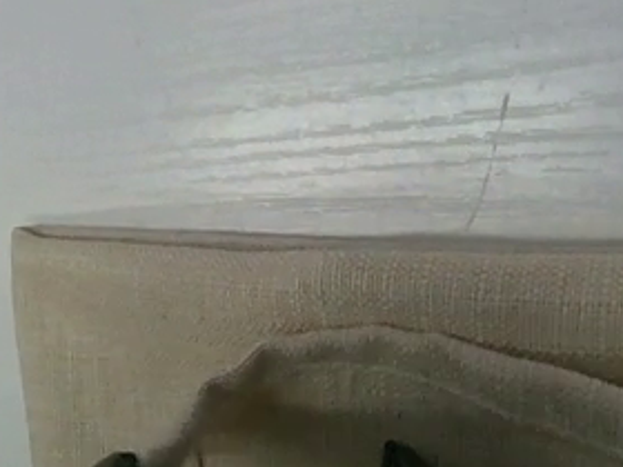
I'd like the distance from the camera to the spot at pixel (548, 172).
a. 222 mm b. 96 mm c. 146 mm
c
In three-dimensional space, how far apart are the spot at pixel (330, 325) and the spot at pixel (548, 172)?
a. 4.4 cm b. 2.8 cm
a
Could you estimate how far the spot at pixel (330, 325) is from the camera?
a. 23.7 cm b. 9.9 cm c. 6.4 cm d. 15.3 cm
d
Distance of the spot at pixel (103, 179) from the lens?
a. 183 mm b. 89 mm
a
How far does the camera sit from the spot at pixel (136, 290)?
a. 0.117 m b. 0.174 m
b
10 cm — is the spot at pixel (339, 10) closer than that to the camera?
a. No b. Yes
a
